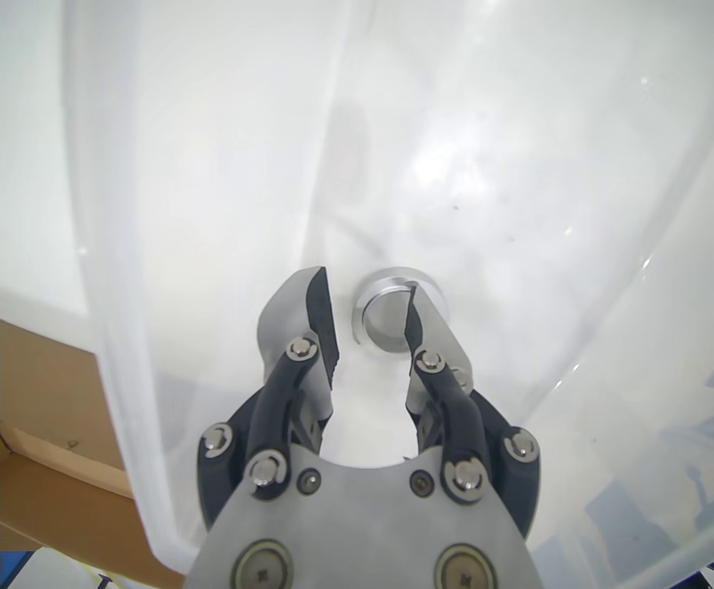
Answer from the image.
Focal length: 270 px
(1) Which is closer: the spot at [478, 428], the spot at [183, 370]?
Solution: The spot at [478, 428].
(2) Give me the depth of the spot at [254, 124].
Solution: 0.113 meters.
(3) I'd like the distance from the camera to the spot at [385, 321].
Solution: 0.147 meters.
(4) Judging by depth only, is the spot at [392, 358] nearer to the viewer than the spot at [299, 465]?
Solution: No.
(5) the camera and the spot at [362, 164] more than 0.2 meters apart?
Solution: No.
